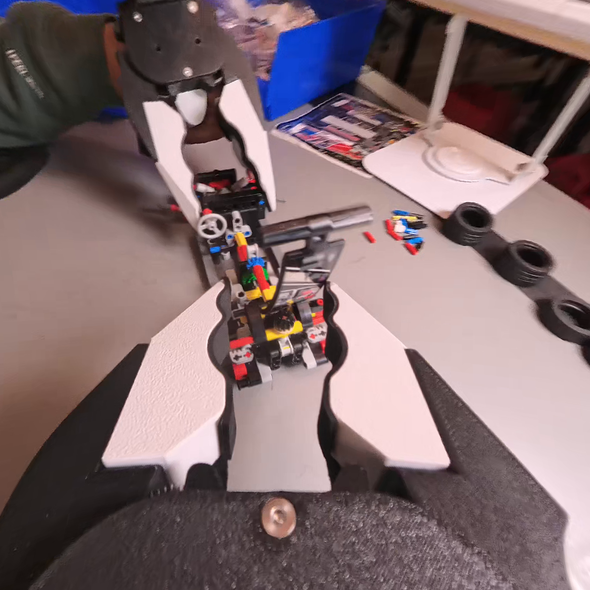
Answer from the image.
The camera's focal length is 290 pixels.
Operator: Please report the distance between the lens and the long panel seen at (x=305, y=260). In inches, please.
Robot: 4.9
Operator: Distance of the surface at (x=227, y=415) from the lens in inches?
Robot: 2.7
Operator: Length of the straight line joining the long panel seen at (x=305, y=260) and the surface at (x=486, y=528) in inches?
Robot: 3.8
Operator: What distance is the surface at (x=486, y=528) from the camera at in inches?
Robot: 2.0
Operator: Checking: how far is the surface at (x=188, y=422) from my camera right now in inches?
Robot: 2.6
Operator: The surface at (x=397, y=462) is how far from the camera in inches?
Robot: 2.4
